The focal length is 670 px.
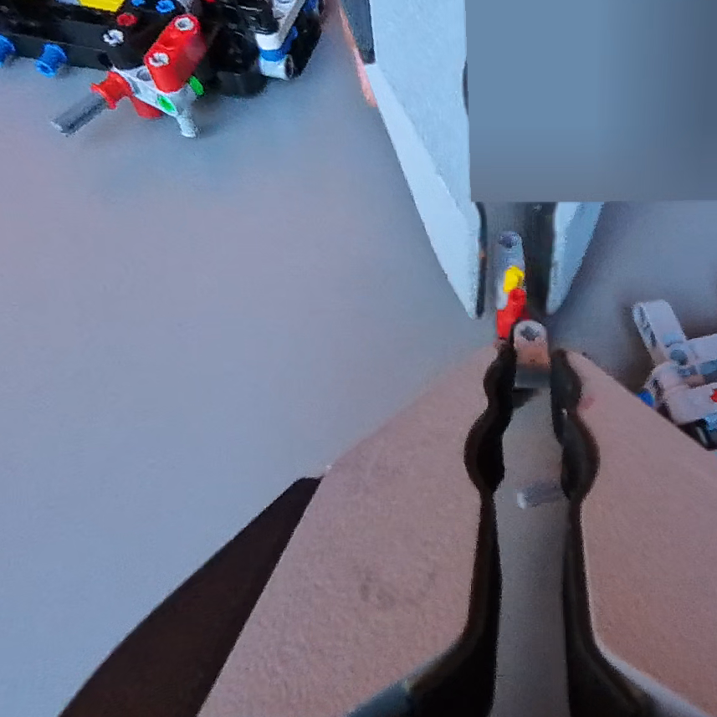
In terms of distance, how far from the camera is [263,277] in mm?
205

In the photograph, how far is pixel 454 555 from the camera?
3.19 inches

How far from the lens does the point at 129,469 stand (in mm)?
180

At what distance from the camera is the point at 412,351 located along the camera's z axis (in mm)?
188

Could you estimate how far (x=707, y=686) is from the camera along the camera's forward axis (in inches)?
2.30

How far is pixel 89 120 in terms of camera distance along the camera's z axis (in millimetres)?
221
